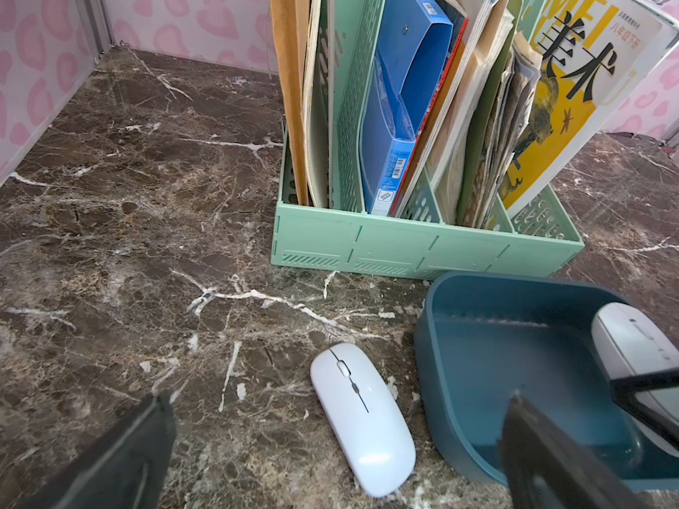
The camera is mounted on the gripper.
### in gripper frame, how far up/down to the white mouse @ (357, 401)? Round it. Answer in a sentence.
Shift 17 cm down.

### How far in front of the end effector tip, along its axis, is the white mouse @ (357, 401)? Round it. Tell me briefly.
13 cm more.

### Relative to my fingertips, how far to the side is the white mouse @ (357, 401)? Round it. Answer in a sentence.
I'd say 2 cm to the right.

